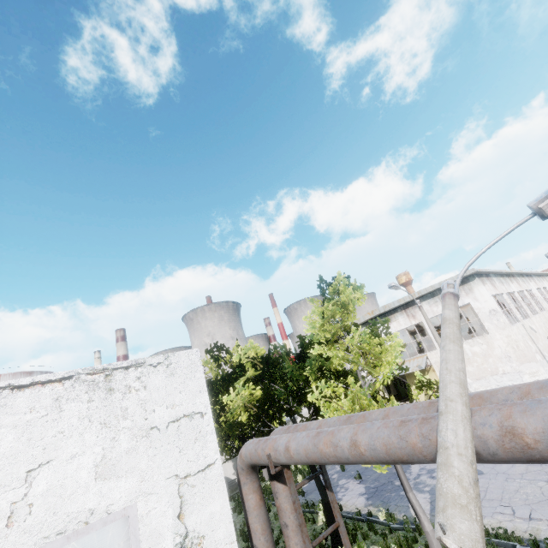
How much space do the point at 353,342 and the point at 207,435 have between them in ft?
18.7

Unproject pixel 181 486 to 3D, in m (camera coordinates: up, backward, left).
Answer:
(-4.60, -5.93, 1.99)

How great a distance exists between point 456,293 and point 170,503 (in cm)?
702

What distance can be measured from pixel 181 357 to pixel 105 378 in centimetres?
174

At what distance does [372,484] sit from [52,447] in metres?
17.0

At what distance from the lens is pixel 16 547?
4395 mm

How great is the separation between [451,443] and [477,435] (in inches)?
20.0

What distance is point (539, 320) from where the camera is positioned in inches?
1017

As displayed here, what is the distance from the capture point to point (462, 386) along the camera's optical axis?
11.1 feet

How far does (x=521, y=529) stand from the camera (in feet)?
29.3

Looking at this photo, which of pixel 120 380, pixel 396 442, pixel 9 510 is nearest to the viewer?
pixel 396 442

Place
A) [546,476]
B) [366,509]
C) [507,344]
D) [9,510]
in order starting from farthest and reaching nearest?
[507,344]
[366,509]
[546,476]
[9,510]

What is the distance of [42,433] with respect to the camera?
5168 mm

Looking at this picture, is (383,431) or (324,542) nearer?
(383,431)

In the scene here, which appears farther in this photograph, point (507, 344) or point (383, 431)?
point (507, 344)

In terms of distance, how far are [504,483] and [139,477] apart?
14.8 m

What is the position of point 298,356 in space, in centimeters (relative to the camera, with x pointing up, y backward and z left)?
(-384, -1272, -113)

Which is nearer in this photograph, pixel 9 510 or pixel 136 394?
pixel 9 510

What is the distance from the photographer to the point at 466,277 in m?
21.9

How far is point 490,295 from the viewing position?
2119cm

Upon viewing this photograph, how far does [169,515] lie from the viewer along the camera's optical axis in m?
5.60

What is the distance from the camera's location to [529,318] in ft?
79.6

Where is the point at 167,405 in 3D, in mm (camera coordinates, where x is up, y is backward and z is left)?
(-3133, -6531, 2541)
